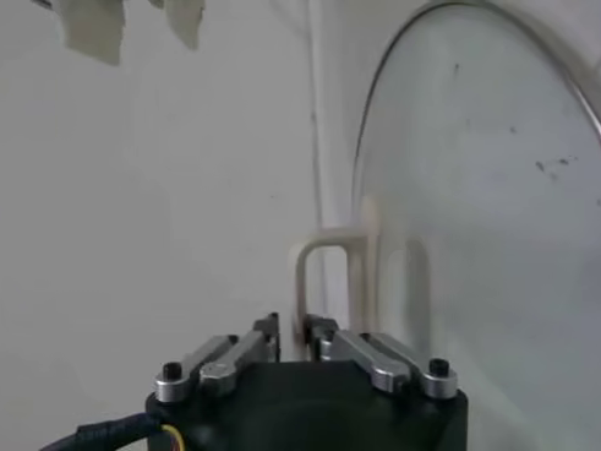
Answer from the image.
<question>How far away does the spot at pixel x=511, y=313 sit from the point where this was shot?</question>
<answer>6.5in</answer>
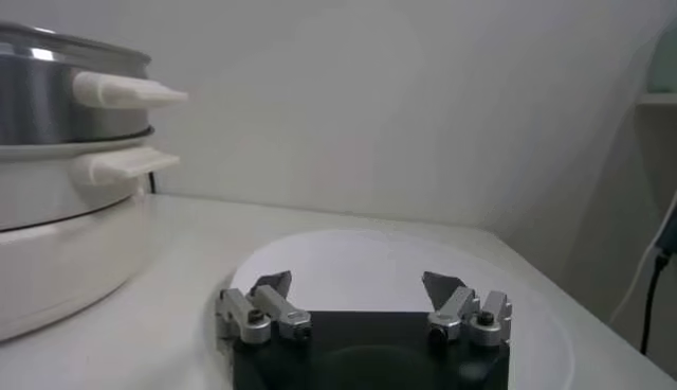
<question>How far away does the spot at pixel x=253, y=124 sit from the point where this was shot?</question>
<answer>23.9in</answer>
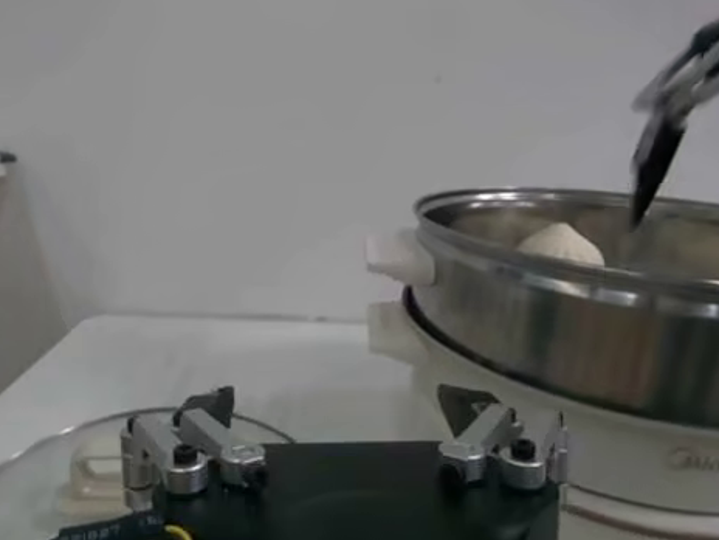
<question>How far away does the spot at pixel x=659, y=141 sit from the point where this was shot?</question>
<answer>11.7in</answer>
